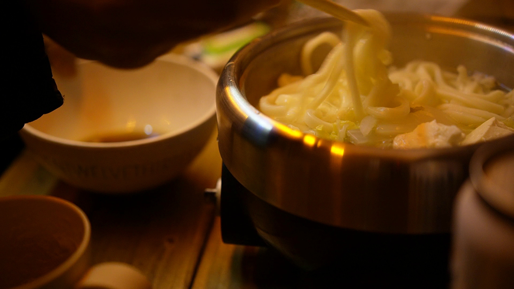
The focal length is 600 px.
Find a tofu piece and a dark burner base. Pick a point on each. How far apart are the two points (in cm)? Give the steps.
Tofu piece: pixel (430, 137), depth ≈ 40.2 cm
Dark burner base: pixel (331, 247), depth ≈ 41.0 cm
Offset across the image ≈ 9.9 cm
Depth offset = 41.0 − 40.2 = 0.8 cm
Distance = √(offset across the image² + depth offset²) = √(9.9² + 0.8²) = 9.9 cm
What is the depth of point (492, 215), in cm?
32.1
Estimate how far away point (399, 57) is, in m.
0.586
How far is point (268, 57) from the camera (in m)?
0.523
